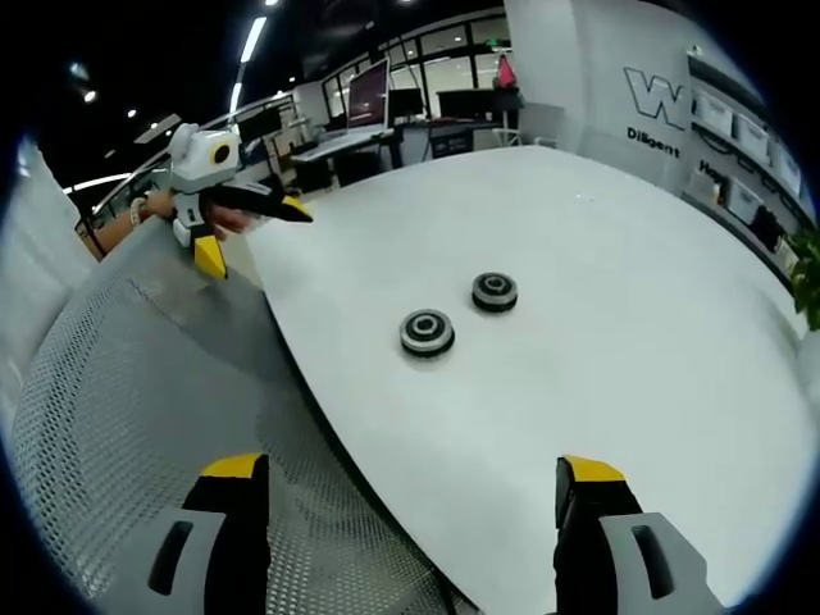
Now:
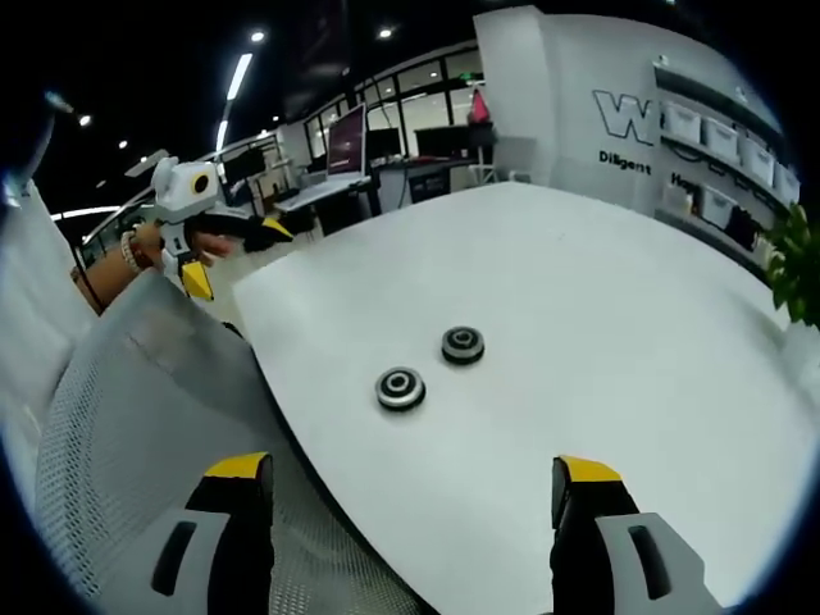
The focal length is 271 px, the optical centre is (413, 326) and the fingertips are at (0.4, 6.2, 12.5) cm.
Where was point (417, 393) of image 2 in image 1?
[445, 339]
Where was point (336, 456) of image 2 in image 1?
[351, 406]
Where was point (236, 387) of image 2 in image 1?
[246, 336]
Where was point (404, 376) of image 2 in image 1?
[432, 319]
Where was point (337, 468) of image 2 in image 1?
[352, 418]
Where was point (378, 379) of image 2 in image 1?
[403, 321]
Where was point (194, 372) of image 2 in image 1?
[199, 319]
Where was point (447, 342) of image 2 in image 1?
[479, 287]
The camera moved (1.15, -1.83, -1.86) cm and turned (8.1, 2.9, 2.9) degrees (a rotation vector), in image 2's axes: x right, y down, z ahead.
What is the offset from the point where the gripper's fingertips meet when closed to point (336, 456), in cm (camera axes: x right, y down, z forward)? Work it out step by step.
Same point in image 1: (351, 406)
Lens distortion: too large to triangulate
Depth by eye: about 20.0 cm
Right of the camera: about -6.4 cm
Down from the camera: about 10.8 cm
Offset = (right, down, depth) - fingertips = (-6.4, 10.8, 20.0) - (0.4, 6.2, 12.5) = (-6.8, 4.6, 7.5) cm
Between the fingers? no
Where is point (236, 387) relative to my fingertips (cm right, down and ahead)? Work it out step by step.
Same point in image 1: (246, 336)
Lens distortion: too large to triangulate
Depth by eye: about 26.0 cm
Right of the camera: about -20.4 cm
Down from the camera: about 7.0 cm
Offset = (right, down, depth) - fingertips = (-20.4, 7.0, 26.0) - (0.4, 6.2, 12.5) = (-20.8, 0.8, 13.5) cm
Between the fingers? no
